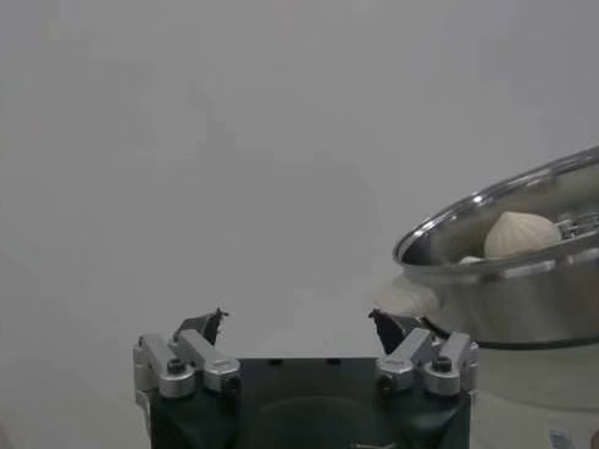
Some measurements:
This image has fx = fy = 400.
### closer one? the surface at (334, 249) / the steamer at (567, 287)
Answer none if you can't see it.
the steamer at (567, 287)

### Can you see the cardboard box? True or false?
false

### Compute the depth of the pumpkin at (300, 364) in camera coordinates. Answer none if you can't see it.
none

